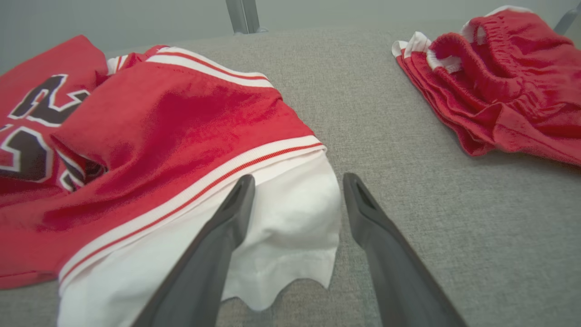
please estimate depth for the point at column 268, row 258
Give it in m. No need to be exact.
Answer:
0.11 m
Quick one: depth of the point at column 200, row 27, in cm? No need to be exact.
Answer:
55 cm
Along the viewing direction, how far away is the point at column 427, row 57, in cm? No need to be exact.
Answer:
19 cm
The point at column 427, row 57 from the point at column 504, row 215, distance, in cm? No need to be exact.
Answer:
14 cm
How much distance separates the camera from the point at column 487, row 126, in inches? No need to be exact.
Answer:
6 in
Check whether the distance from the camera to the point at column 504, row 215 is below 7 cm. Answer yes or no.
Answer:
No
